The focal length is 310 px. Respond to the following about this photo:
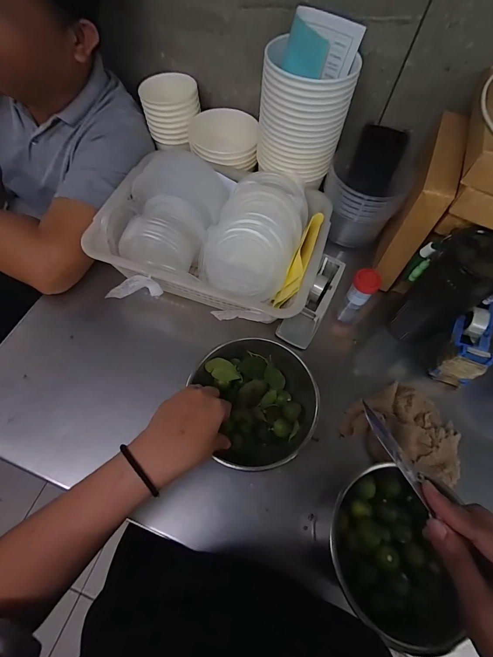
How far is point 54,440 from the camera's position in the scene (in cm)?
44.1

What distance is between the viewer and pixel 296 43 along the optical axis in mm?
421

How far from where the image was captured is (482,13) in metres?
0.406

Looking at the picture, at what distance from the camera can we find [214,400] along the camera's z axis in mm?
339

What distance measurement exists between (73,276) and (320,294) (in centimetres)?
41.8

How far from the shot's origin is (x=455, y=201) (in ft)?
1.299

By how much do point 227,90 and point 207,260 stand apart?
0.348 m

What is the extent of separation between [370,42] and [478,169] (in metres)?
0.281

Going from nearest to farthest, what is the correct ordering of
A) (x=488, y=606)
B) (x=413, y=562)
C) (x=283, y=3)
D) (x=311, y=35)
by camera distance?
(x=488, y=606), (x=413, y=562), (x=311, y=35), (x=283, y=3)

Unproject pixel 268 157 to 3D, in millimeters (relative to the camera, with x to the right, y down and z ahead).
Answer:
(39, -296, 537)

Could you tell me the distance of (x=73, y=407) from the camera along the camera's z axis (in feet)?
1.539

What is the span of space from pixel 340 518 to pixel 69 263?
1.796 feet

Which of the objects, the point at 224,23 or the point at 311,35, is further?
the point at 224,23

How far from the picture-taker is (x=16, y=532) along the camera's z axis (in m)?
0.258

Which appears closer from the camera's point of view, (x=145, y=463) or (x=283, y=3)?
(x=145, y=463)

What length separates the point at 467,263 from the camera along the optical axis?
38.4cm

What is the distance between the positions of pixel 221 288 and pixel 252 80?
385 mm

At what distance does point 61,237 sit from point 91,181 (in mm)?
113

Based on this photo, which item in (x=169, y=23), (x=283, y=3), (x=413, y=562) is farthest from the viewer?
(x=169, y=23)

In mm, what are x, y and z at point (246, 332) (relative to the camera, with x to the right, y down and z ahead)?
(0, 7, 531)

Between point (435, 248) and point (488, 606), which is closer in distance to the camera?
point (488, 606)

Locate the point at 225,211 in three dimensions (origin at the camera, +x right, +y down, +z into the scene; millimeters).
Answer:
(-35, -200, 532)

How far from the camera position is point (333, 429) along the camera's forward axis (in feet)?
1.511
